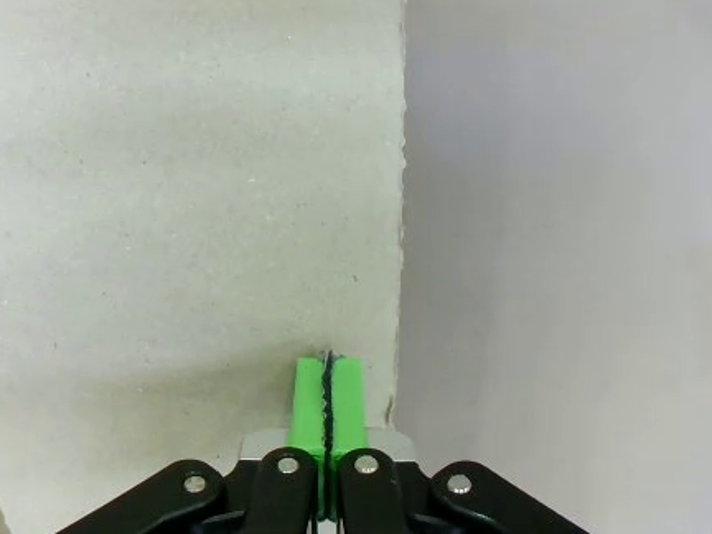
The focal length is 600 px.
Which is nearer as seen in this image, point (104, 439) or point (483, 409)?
point (104, 439)

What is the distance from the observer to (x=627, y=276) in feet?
0.85

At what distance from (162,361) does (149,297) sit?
0.055 ft

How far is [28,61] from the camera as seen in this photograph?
10.5 cm

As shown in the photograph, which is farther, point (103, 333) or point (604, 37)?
point (604, 37)

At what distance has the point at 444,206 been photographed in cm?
23.7

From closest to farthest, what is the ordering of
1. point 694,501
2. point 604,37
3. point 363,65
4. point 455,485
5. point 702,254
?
point 455,485, point 363,65, point 604,37, point 702,254, point 694,501

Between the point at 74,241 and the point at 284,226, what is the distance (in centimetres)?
4.7

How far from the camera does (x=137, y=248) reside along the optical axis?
124 millimetres

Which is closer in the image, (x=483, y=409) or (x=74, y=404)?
(x=74, y=404)

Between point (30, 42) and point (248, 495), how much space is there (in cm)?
9.9

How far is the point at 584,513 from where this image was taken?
30.6 cm

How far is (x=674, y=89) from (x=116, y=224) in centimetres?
23.7

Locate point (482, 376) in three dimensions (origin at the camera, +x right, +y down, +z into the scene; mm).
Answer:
(58, 50, 265)

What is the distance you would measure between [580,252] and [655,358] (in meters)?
0.08

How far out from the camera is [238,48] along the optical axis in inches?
4.48

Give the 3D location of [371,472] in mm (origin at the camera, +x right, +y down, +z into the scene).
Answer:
(3, 35, 99)

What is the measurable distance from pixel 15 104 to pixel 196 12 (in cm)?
4.4

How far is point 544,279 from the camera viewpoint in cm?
25.4

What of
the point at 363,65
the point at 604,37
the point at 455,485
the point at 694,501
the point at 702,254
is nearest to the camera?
the point at 455,485

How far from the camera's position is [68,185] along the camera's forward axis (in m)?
0.12

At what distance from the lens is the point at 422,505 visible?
9.6 centimetres

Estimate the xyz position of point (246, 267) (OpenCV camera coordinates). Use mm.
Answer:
(-24, 0, 130)
